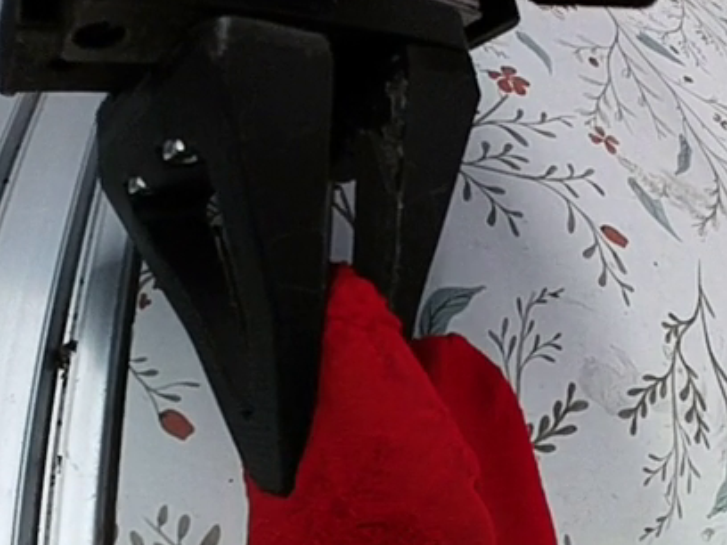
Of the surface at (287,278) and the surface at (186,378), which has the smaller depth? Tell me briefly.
The surface at (287,278), by the look of it.
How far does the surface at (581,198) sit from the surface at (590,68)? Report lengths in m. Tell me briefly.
Looks like 0.097 metres.
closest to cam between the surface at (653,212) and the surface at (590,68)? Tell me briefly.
Going with the surface at (653,212).
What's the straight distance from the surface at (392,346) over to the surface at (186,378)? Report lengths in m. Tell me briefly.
Estimated: 0.063 metres.
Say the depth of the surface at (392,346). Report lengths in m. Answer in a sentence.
It's roughly 0.097 metres from the lens.
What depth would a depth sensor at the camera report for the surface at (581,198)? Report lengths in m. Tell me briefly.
Roughly 0.207 metres from the viewpoint.
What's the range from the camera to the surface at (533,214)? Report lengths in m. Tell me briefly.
About 0.196 metres.
